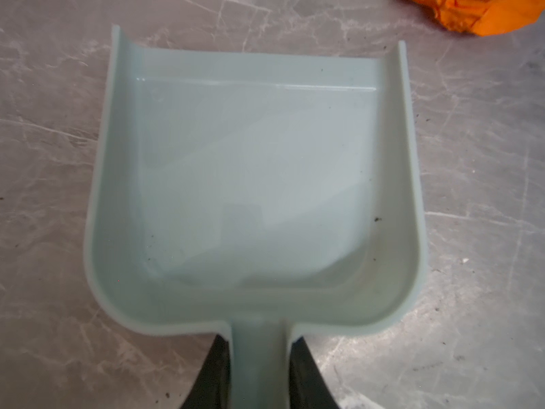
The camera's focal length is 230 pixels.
**Question:** Q: distance between point column 168, row 110 and the matching dustpan at column 251, row 177, in centimeters?
**Answer:** distance from point column 168, row 110 to the matching dustpan at column 251, row 177 is roughly 5.0 cm

**Question:** I'm trying to figure out if point column 215, row 48 or the matching dustpan at column 251, row 177 is closer to the camera. Which?
**Answer:** Point column 215, row 48 and the matching dustpan at column 251, row 177 differ in depth, and the closer of them is the matching dustpan at column 251, row 177.

**Question:** How much further from the camera does point column 51, row 50 appear to be than point column 148, row 76, in centimeters?
**Answer:** With point column 148, row 76 set to zero depth, point column 51, row 50 sits at 4.3 cm.

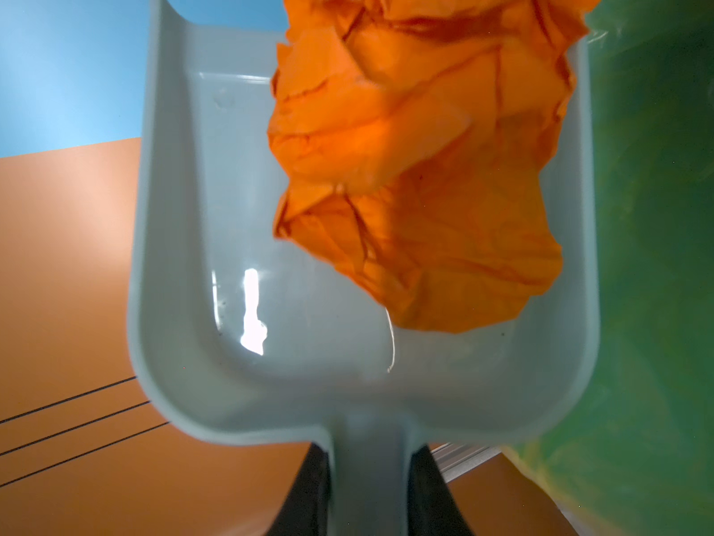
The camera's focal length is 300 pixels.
**Question:** Q: distance between the pale dustpan at column 209, row 278 and point column 39, row 456, in centimeters?
**Answer:** distance from the pale dustpan at column 209, row 278 to point column 39, row 456 is roughly 40.9 cm

**Question:** I'm trying to figure out if point column 400, row 480 or the pale dustpan at column 209, row 278 is closer to the camera. Which?
**Answer:** Point column 400, row 480 and the pale dustpan at column 209, row 278 differ in depth, and the closer of them is point column 400, row 480.

**Question:** How much further from the camera does point column 15, row 470 appear to be than point column 232, row 440, in centimeters?
**Answer:** With point column 232, row 440 set to zero depth, point column 15, row 470 sits at 25.5 cm.

